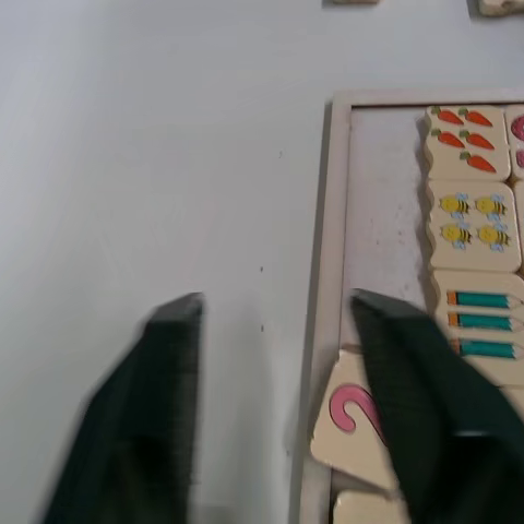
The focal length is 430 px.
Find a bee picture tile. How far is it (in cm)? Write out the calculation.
Position in the image: (473, 229)
Edges: (427, 224), (516, 227)
Size in pixels = √((516 - 427)² + (227 - 224)²) = 89 px
Actual size ≈ 2.9 cm
Depth = focal length · actual size / size in pixels = 430 · 2.9 / 89 = 14.0 cm
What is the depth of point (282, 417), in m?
0.133
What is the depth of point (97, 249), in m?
0.177
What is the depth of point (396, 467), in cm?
7.3
